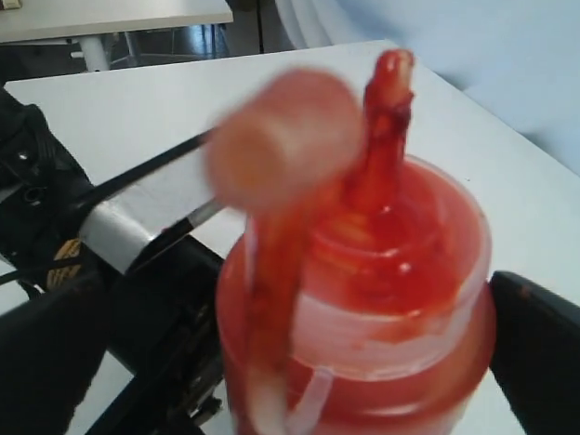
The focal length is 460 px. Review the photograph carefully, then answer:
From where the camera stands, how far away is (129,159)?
22.09 inches

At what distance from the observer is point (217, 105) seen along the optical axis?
67.0 centimetres

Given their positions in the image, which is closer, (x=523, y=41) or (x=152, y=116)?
(x=523, y=41)

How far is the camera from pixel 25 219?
230 mm

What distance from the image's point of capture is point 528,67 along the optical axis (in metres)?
0.575

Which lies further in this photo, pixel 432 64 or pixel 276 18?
pixel 276 18

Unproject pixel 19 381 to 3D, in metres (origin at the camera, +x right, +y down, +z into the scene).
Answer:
(-0.050, 0.030, 0.086)

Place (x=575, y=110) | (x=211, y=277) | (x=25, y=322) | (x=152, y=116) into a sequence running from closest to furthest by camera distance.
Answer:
(x=25, y=322)
(x=211, y=277)
(x=575, y=110)
(x=152, y=116)

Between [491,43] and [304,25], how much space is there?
2.889 ft

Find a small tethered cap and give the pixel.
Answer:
(283, 136)

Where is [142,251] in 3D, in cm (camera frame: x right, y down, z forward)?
(-5.3, 1.2, 16.5)

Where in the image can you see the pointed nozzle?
(388, 116)

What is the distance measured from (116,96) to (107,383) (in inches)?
19.43

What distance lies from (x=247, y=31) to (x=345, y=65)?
197.8 cm

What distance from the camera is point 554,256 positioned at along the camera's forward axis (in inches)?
17.06

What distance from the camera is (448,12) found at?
70.8 cm

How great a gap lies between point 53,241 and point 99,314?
13.1 centimetres

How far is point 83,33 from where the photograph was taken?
46.19 inches

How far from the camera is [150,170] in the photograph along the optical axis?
177mm
